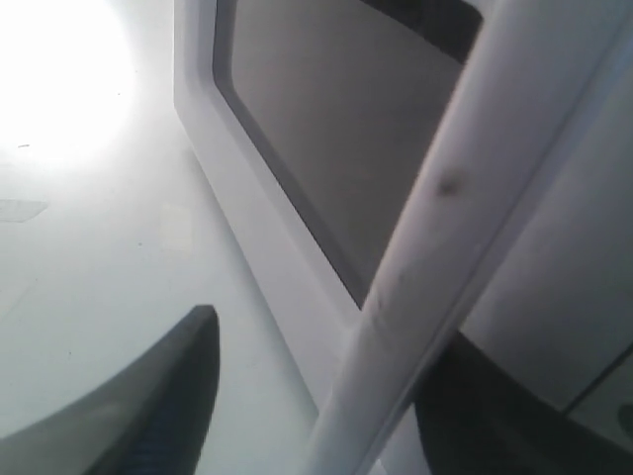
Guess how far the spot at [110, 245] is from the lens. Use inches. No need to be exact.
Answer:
Roughly 11 in.
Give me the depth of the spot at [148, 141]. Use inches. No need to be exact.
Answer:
It's about 15 in away.
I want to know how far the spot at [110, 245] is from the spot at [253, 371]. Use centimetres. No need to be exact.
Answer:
Roughly 12 cm in a straight line.
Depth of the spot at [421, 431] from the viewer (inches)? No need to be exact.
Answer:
Close to 4 in.
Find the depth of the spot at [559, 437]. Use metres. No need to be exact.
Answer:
Roughly 0.07 m from the viewpoint.
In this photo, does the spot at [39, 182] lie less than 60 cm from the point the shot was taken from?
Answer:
Yep
